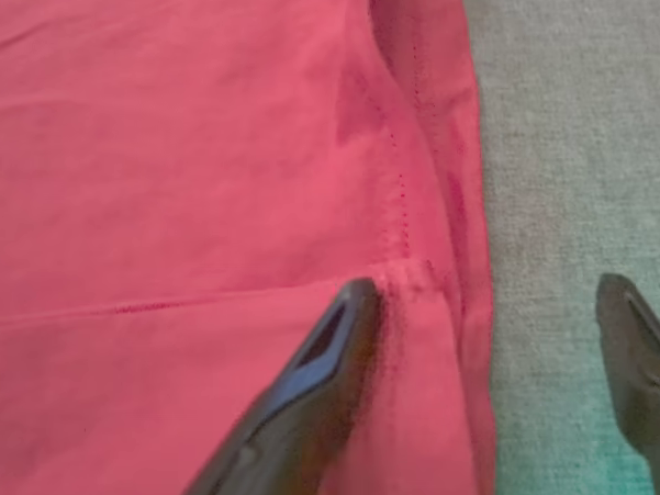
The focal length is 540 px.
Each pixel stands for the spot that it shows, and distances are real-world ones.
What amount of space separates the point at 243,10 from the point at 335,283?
0.091m

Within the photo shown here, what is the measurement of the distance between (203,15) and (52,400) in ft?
0.352

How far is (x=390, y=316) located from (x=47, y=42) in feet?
0.443

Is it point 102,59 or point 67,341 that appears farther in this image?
point 102,59

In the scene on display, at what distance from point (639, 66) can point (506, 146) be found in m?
0.044

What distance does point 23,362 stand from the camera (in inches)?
4.94

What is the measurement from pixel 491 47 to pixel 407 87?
0.090 ft

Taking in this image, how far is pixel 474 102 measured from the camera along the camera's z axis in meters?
0.131

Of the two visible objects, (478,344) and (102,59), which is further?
(102,59)

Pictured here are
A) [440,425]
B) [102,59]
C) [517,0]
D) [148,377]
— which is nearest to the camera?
[440,425]

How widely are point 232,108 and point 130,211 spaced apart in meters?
0.035

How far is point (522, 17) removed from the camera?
0.143 m

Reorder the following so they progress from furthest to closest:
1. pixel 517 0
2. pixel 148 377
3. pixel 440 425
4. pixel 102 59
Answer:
pixel 102 59, pixel 517 0, pixel 148 377, pixel 440 425

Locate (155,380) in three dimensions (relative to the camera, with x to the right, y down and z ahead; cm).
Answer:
(-3.3, 2.6, 11.8)

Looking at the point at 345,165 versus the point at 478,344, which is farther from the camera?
the point at 345,165

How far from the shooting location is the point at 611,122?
0.121m

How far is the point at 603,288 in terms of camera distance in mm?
90

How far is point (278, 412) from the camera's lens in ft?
0.265

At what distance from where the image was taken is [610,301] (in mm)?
86

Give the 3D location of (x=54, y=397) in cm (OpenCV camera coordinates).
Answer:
(-5.2, 2.9, 12.1)

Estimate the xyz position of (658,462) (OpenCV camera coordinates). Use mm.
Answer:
(44, 30, 65)

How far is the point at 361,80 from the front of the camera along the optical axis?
0.446ft

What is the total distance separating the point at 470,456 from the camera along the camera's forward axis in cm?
9.3
